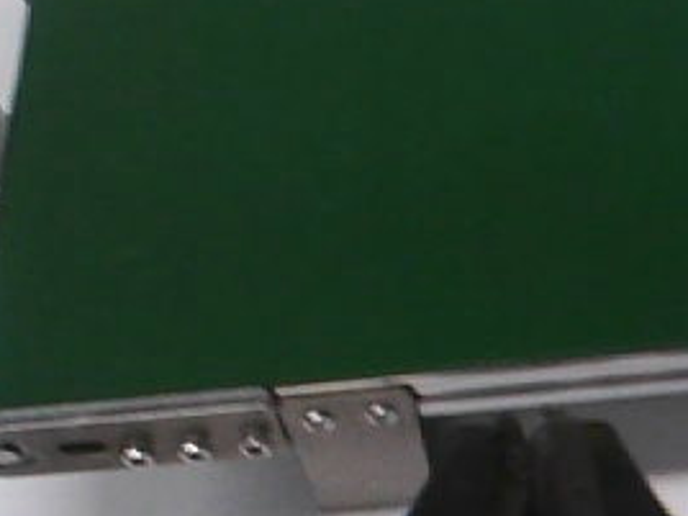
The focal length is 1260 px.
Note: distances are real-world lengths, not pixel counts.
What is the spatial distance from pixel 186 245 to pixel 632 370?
0.123 meters

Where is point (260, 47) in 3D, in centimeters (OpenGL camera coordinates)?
(-2.4, 6.3, -38.0)

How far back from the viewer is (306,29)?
1.250 feet

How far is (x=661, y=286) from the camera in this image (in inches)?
12.43

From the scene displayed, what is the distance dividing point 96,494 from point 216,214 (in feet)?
0.320

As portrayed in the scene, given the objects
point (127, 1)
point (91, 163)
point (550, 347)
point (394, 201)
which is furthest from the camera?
point (127, 1)

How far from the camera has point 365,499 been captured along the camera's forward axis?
14.37 inches

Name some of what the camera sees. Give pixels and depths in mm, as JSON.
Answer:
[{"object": "green conveyor belt", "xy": [681, 121], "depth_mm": 342}]

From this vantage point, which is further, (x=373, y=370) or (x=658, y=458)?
(x=658, y=458)

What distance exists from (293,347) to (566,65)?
116 millimetres

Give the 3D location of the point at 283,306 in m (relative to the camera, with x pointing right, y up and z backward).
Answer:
(-0.015, -0.012, -0.330)

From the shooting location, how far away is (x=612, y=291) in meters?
0.317

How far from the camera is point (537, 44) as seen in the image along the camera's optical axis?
14.38 inches

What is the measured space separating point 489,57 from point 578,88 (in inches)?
1.13

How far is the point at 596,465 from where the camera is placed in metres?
0.106

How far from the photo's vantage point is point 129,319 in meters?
0.334

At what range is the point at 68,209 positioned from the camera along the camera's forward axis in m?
0.357

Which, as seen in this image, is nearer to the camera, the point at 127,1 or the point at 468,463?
the point at 468,463
